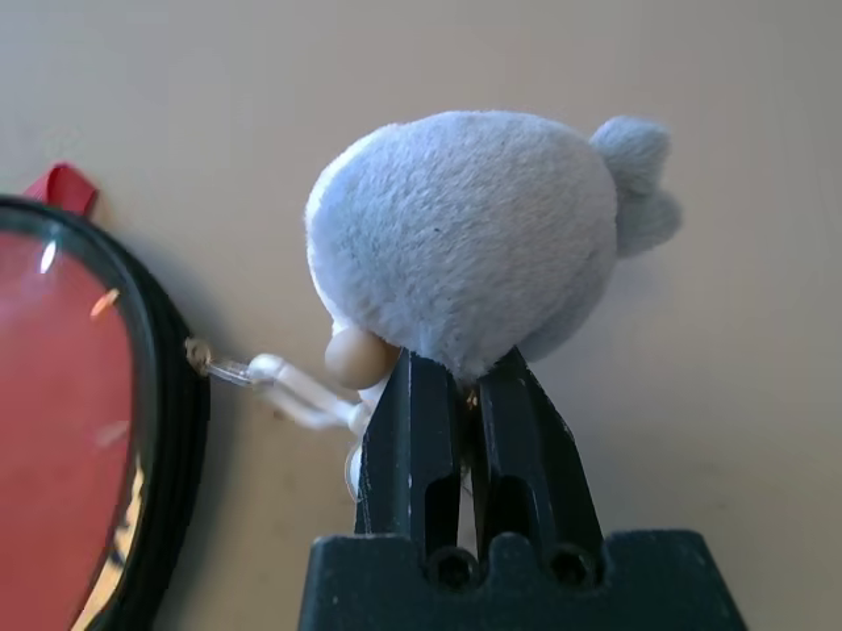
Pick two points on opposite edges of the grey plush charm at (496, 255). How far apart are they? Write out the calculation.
Actual span: about 4.9 cm
Edges: (474, 112), (511, 348)
Span in pixels = sqrt((511 - 474)^2 + (348 - 112)^2) = 239 px
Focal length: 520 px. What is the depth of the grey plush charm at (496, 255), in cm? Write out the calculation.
Depth = focal length * actual span / span in pixels = 520 * 4.9 / 239 = 10.7 cm
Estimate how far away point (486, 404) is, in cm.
9.6
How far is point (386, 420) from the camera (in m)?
0.095
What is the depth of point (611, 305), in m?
0.185
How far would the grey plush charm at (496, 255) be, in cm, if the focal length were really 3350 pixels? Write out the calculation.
Depth = focal length * actual span / span in pixels = 3350 * 4.9 / 239 = 68.7 cm
